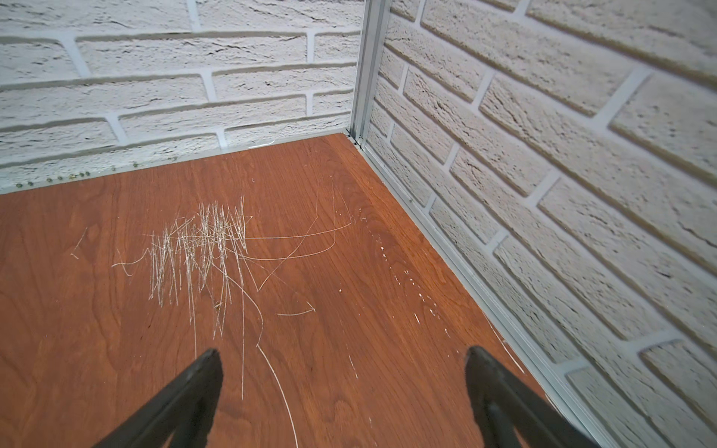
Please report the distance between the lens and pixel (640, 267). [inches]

about 8.7 inches

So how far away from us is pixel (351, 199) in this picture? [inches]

about 16.4 inches

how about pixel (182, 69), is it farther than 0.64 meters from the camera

no

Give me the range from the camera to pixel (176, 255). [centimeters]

about 31.8 centimeters

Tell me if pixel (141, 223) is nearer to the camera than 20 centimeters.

no

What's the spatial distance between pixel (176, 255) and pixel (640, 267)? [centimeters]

about 48.4 centimeters

